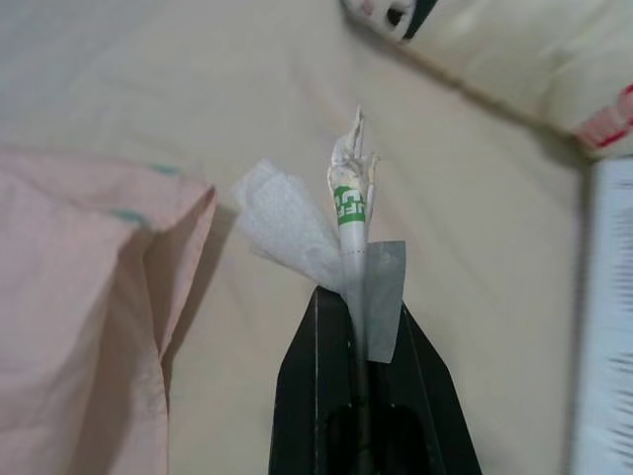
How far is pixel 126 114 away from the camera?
0.432 m

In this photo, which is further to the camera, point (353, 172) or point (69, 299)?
point (69, 299)

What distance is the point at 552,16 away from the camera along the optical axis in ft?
0.832

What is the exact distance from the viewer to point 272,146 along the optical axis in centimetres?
36.4

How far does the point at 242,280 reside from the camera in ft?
0.998

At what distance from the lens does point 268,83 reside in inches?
16.09

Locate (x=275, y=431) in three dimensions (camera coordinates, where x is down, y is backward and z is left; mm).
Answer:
(31, -65, 7)

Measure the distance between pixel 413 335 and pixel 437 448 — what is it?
0.021 meters

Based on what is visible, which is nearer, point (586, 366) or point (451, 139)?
point (586, 366)

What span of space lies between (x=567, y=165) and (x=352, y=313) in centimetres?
28.5

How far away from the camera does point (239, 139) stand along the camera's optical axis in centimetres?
37.8

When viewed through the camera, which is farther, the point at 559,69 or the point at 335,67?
the point at 335,67

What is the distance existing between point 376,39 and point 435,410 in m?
0.407

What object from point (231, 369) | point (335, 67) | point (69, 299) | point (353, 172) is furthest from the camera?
point (335, 67)

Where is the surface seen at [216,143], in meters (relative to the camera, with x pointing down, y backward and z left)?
(-0.087, -0.381, 0.095)

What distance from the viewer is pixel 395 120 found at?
35.0 centimetres

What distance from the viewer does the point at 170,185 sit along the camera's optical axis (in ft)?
0.895

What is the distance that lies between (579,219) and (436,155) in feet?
0.358

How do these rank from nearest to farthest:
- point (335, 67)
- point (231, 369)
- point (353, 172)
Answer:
point (353, 172) → point (231, 369) → point (335, 67)

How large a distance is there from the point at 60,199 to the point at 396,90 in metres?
0.279

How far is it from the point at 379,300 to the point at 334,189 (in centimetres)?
3.2

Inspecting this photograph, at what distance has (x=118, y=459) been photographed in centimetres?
24.1

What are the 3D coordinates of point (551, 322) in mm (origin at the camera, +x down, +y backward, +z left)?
(53, -249, -144)
